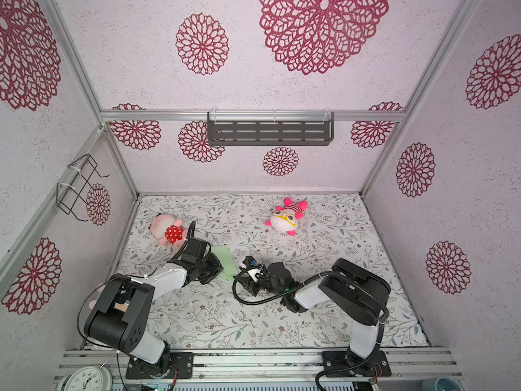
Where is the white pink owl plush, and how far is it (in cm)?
(285, 219), 104.0 cm
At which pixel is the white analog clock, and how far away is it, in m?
(88, 377), 0.698 m
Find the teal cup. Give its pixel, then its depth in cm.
(437, 383), 66.4 cm
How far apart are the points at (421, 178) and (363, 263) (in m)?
0.387
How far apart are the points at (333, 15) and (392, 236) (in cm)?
87.8
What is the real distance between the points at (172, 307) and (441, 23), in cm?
126.8
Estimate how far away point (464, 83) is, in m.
0.724
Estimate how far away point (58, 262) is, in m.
0.758
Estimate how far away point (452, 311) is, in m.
0.776
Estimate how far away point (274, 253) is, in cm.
102.3
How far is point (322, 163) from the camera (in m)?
1.158
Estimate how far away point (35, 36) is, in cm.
66.6
